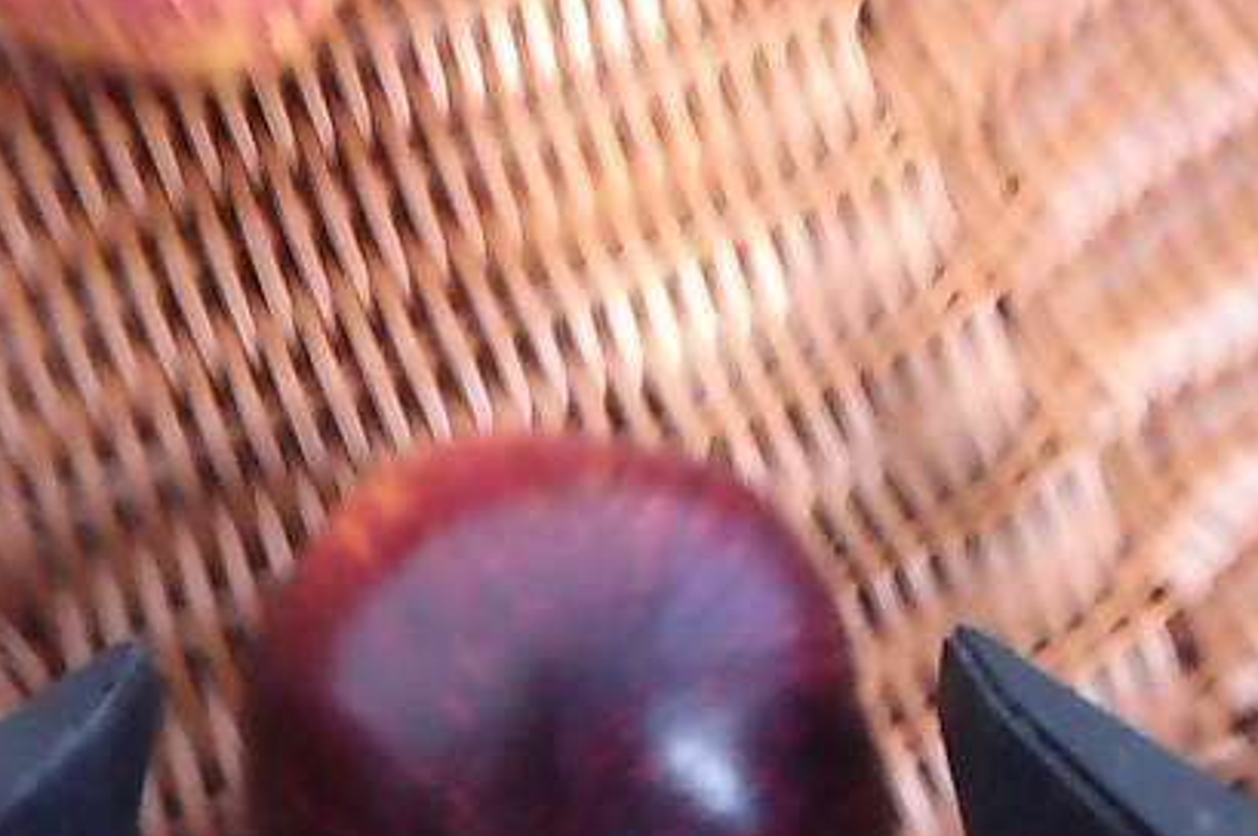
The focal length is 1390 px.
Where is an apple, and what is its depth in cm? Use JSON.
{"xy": [573, 806], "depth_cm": 11.1}
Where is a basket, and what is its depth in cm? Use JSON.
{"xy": [955, 115], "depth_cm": 18.4}
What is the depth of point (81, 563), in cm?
17.3
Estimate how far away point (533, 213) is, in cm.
18.5
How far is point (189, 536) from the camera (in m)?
0.175
